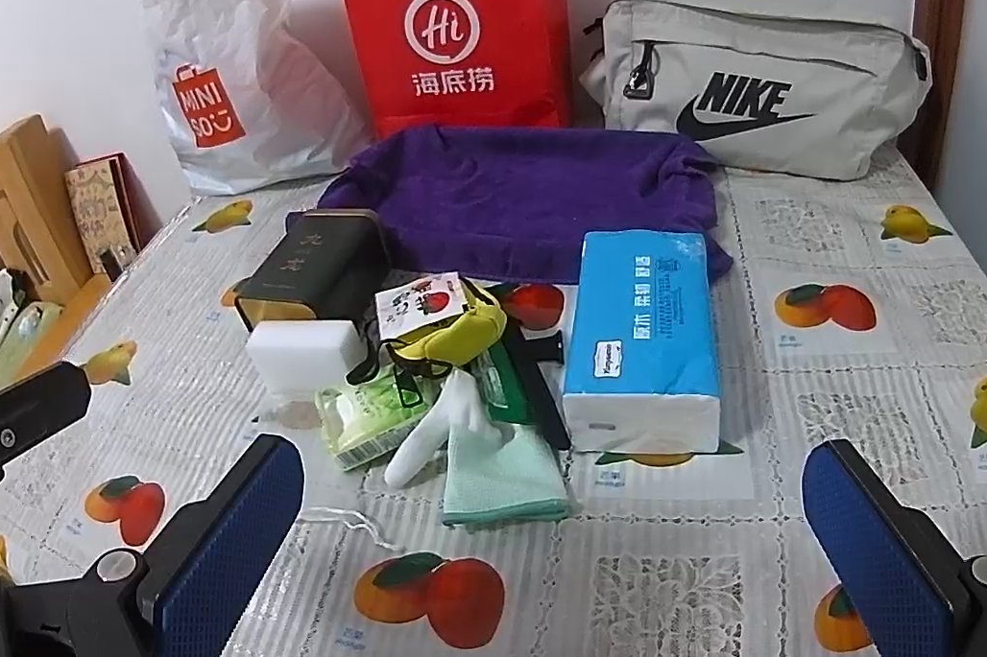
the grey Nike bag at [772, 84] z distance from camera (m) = 0.546
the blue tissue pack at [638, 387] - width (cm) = 8.5
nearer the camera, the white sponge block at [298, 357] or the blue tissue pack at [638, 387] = blue tissue pack
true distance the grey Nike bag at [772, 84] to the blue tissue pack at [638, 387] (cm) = 38.5
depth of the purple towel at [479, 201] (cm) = 58.4
